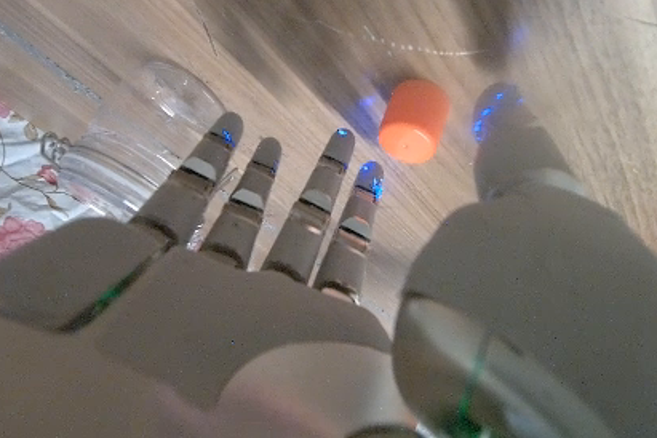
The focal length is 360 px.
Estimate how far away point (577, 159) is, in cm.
15.4
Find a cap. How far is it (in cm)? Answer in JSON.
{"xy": [408, 122], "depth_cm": 14.6}
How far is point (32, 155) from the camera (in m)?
0.501
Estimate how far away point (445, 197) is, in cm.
22.0
